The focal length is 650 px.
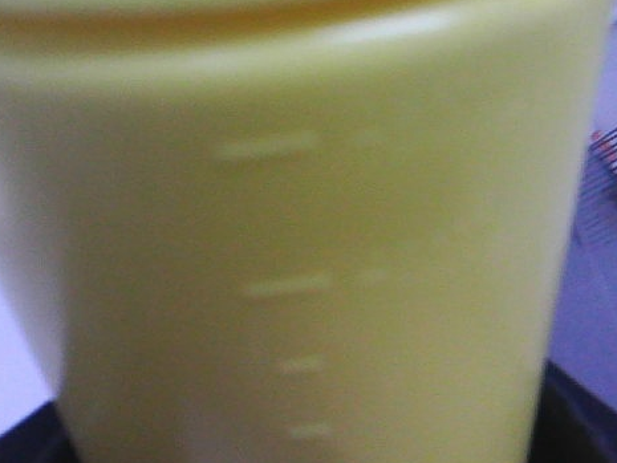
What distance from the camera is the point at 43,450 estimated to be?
2.80 inches

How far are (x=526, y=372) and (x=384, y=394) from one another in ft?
0.070

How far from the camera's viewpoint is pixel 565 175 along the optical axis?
68 mm

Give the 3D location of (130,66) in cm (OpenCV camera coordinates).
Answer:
(-1.4, -1.3, 5.0)

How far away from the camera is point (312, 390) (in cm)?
6.1

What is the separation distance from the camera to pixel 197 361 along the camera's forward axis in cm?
6.1

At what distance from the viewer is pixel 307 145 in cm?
5.1

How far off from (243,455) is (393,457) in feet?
0.049

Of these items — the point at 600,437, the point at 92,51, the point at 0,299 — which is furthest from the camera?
the point at 0,299

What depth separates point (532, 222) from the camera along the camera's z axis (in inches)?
2.55

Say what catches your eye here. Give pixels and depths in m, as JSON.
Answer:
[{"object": "bottle", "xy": [284, 252], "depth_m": 0.055}]

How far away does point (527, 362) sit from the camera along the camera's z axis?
0.074 metres

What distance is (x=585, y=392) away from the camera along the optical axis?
3.13 inches

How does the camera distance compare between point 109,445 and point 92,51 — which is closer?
point 92,51

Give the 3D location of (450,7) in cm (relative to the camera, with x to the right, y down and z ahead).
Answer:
(1.2, -1.8, 5.3)

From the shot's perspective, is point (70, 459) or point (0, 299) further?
point (0, 299)
